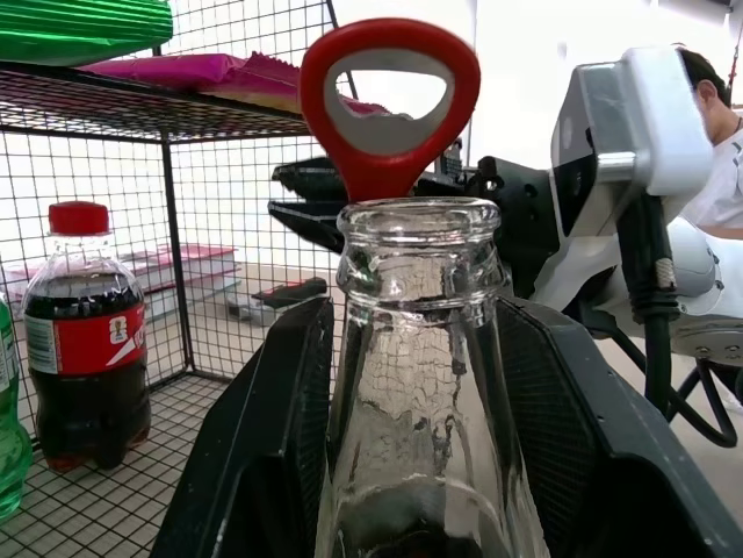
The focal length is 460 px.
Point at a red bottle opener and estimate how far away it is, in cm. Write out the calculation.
Pixel: (380, 154)
Endpoints: (319, 141), (474, 54)
Size in the image = √((474 - 319)² + (141 - 54)²) = 178 px
Physical size ≈ 3.3 cm
Distance = focal length × physical size / size in the image = 460 × 3.3 / 178 = 8.5 cm
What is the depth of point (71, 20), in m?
0.119
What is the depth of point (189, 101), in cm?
18.2
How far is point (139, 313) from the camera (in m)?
0.296
